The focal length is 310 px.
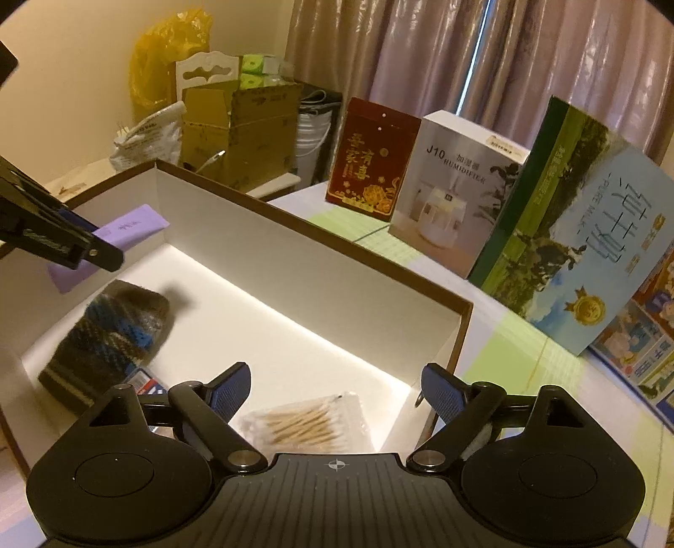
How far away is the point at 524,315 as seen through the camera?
36.5 centimetres

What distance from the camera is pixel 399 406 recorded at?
25.8 cm

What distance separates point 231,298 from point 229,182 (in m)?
0.821

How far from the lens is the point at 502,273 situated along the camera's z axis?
36.0 cm

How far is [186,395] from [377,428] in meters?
0.195

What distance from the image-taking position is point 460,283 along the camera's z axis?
39.8 centimetres

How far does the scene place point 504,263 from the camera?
354 mm

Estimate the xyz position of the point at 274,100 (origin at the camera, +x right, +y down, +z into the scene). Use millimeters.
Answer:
(-218, -679, 952)

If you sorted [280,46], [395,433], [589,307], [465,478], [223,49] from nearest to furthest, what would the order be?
[465,478], [395,433], [589,307], [223,49], [280,46]

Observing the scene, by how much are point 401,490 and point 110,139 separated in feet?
5.446

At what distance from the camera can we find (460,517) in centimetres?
4.0

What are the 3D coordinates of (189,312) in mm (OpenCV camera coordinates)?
(-145, 20, 288)

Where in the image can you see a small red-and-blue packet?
(145, 380)

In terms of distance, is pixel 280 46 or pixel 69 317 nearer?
pixel 69 317

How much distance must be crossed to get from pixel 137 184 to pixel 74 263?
0.615 feet

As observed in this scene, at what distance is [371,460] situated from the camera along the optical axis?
0.189 feet

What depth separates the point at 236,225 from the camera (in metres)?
0.264

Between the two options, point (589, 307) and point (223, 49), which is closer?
point (589, 307)
